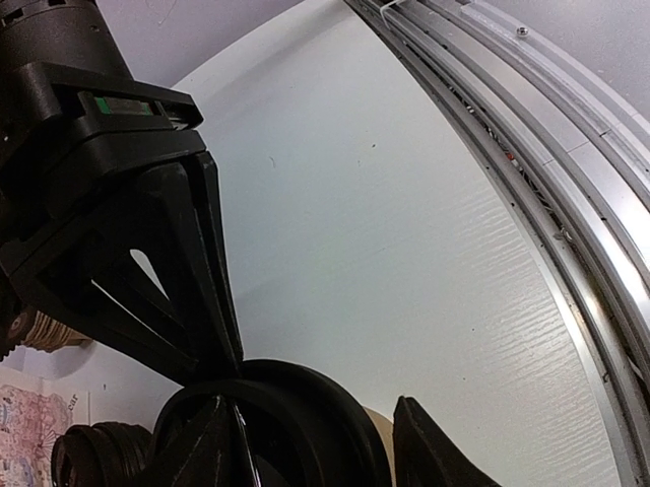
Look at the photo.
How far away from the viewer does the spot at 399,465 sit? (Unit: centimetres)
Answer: Approximately 8.3 centimetres.
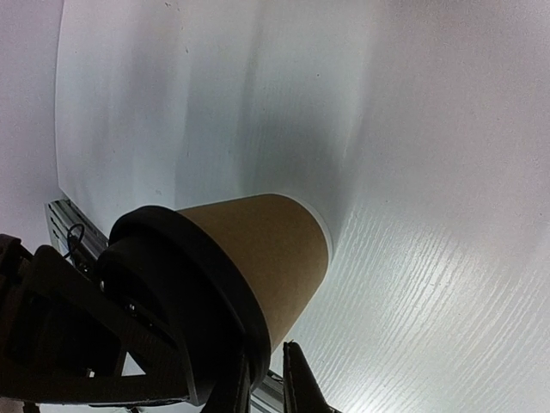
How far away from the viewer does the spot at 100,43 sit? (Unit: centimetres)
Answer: Approximately 26.3 centimetres.
